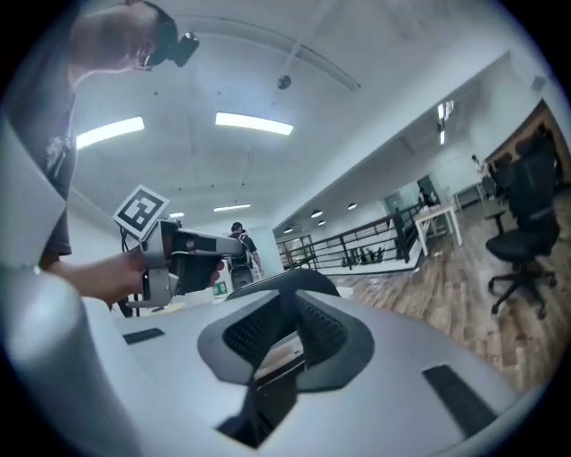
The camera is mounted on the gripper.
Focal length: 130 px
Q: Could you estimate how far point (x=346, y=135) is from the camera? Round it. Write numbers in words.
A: two hundred forty-two centimetres
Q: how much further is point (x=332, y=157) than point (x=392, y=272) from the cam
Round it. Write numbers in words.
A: eighty-four centimetres
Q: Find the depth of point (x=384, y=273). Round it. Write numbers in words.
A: two hundred twenty centimetres
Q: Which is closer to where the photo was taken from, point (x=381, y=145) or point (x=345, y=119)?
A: point (x=381, y=145)
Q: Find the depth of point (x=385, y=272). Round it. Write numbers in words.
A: two hundred sixteen centimetres
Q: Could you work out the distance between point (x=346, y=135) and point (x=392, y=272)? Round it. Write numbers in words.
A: two hundred ninety-three centimetres
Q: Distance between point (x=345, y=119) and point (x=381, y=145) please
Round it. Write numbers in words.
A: one hundred two centimetres
